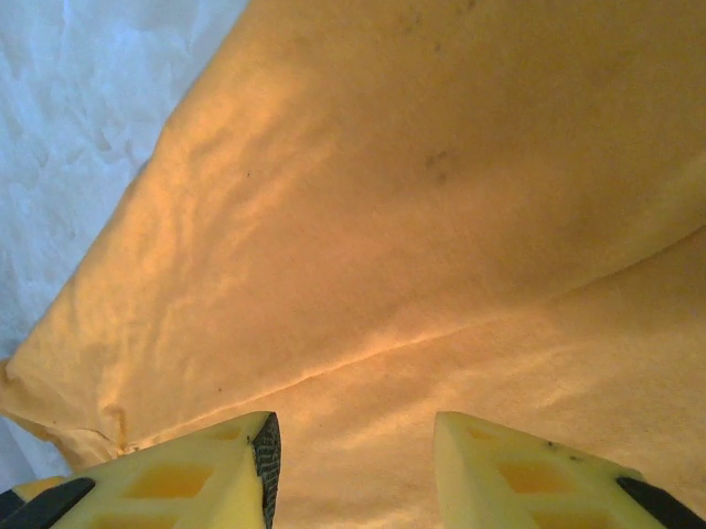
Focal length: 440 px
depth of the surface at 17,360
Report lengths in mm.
391mm
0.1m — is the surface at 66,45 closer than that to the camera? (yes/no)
no
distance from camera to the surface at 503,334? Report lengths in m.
0.126m
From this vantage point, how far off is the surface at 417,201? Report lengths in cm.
12.7cm
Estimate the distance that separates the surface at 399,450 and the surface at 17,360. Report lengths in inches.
15.5in
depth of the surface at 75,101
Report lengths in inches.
8.3in
